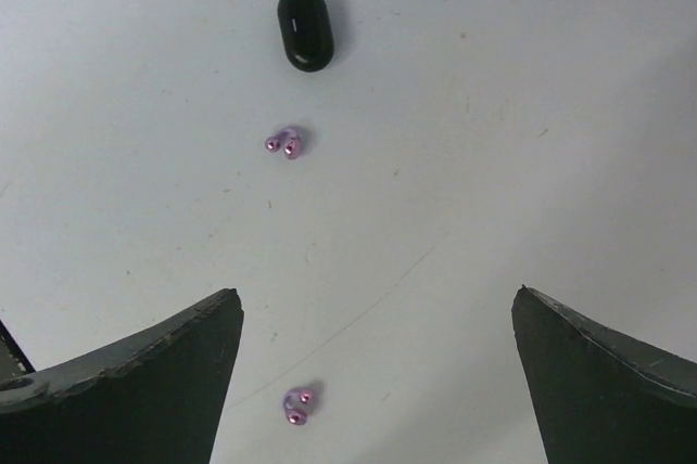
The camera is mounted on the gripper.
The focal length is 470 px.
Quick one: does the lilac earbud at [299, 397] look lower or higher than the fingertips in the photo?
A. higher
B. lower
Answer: B. lower
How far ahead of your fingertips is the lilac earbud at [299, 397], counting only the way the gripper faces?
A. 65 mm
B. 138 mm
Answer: A. 65 mm
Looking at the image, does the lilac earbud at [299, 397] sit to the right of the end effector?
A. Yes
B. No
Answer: B. No
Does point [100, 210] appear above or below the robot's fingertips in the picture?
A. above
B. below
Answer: A. above
